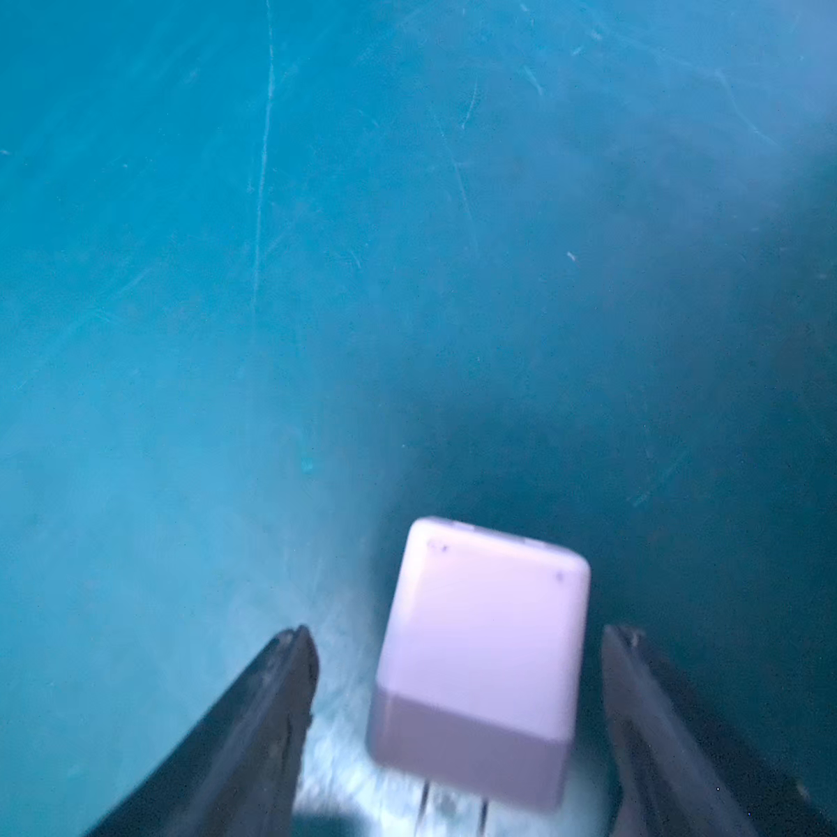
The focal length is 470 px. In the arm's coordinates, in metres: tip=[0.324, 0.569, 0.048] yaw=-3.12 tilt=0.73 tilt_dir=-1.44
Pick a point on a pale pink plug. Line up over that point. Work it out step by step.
Pale pink plug: pixel (483, 653)
Going straight down, the gripper lands at: (466, 680)
Error right in the image ~ 0.003 m
Error up in the image ~ 0.006 m
Image right, in the arm's axes = (cos(yaw), sin(yaw)) = (cos(-3.12), sin(-3.12)) = (-1.000, -0.022)
Image up, in the arm's axes = (-sin(yaw), cos(yaw)) = (0.022, -1.000)
Move = error right * image right + error up * image up = 0.003 * (-1.000, -0.022) + 0.006 * (0.022, -1.000) = (-0.003, -0.006) m
Goal = tip + move = (0.324, 0.569) + (-0.003, -0.006) = (0.321, 0.563) m
Length of the move = sqrt((-0.003)**2 + (-0.006)**2) = 0.007 m
Already lined up (within 0.02 m)? 0.007 < 0.02, so yes
